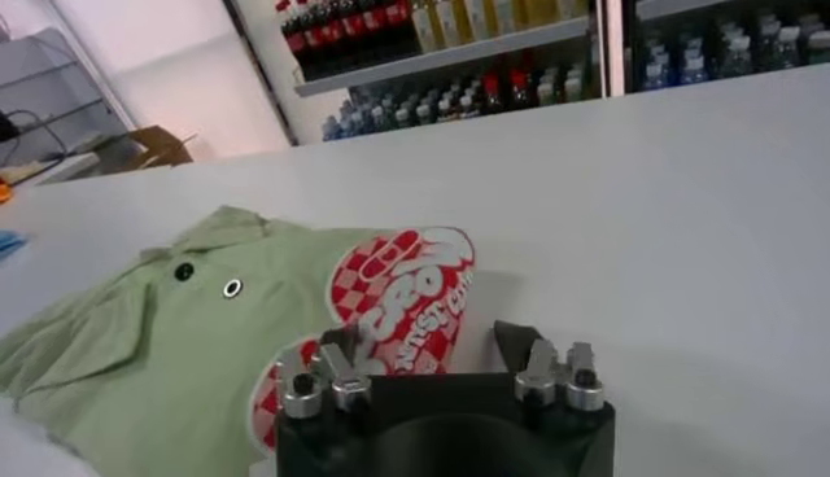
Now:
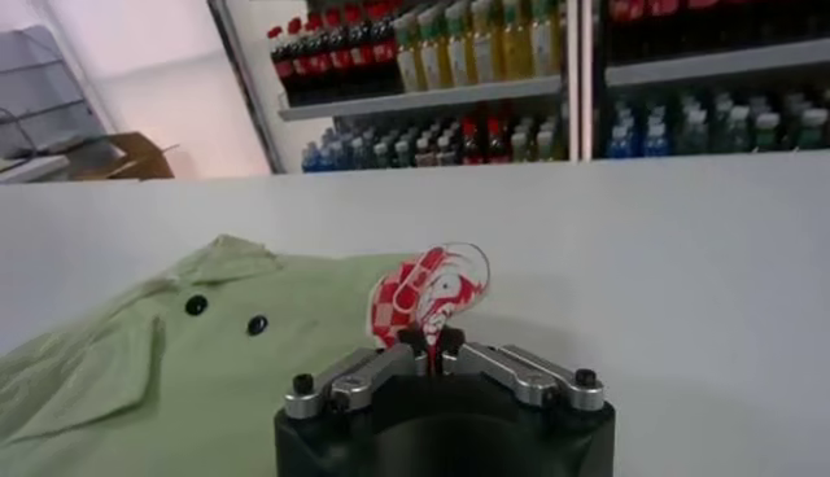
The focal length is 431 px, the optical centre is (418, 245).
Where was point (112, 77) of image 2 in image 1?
[127, 72]
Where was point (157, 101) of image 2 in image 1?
[173, 92]
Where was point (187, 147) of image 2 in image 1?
[206, 135]
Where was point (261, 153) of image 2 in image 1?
[281, 133]
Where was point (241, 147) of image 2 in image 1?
[260, 129]
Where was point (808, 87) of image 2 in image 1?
out of view
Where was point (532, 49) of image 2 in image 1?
out of view
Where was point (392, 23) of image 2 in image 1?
out of view
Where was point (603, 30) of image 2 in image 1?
out of view
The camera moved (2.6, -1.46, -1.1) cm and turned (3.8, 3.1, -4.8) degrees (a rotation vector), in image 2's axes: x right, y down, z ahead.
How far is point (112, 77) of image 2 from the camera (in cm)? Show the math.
Same point in image 1: (127, 72)
Lens distortion: small
Corrected for the turn = (127, 72) rotated by (-3.8, -3.1, 4.8) degrees = (115, 74)
Parallax in x = 115 - 112 = 3 px, too small to triangulate
Depth by eye ≈ 245.3 cm
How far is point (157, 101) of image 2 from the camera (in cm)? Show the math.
Same point in image 1: (173, 92)
Lens distortion: small
Corrected for the turn = (173, 92) rotated by (-3.8, -3.1, 4.8) degrees = (160, 98)
Parallax in x = 160 - 157 = 3 px, too small to triangulate
Depth by eye ≈ 243.9 cm
